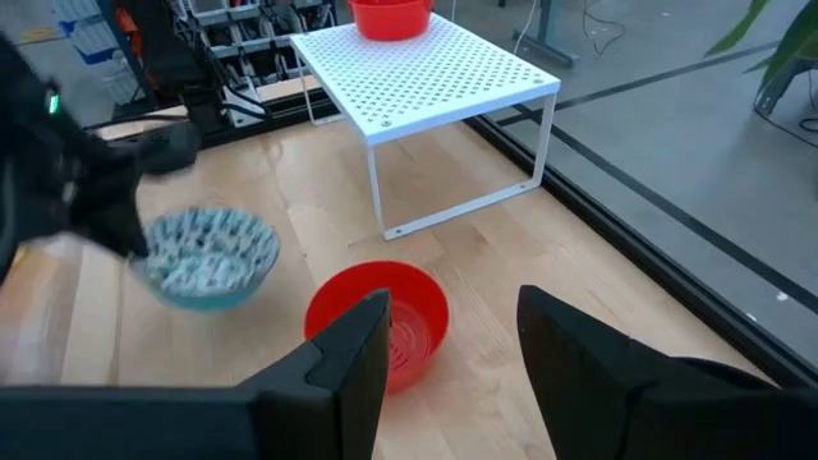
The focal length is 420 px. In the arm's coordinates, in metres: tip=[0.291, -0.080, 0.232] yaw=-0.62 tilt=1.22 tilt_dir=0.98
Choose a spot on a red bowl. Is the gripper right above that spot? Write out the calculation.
Red bowl: pixel (416, 293)
Going straight down, the gripper lands: below the picture
Gap right in the picture ~ -0.025 m
Gap up in the picture ~ 0.179 m
Picture right, in the arm's axes = (cos(yaw), sin(yaw)) = (cos(-0.62), sin(-0.62)) = (0.814, -0.581)
Picture up, in the arm's axes = (-sin(yaw), cos(yaw)) = (0.581, 0.814)
Move = gap right * picture right + gap up * picture up = -0.025 * (0.814, -0.581) + 0.179 * (0.581, 0.814) = (0.084, 0.160) m
New position = tip + move = (0.291, -0.080) + (0.084, 0.160) = (0.375, 0.080) m
Length of the move = sqrt(0.084**2 + 0.160**2) = 0.181 m
Lined up (within 0.02 m)? 0.181 >= 0.02, so no
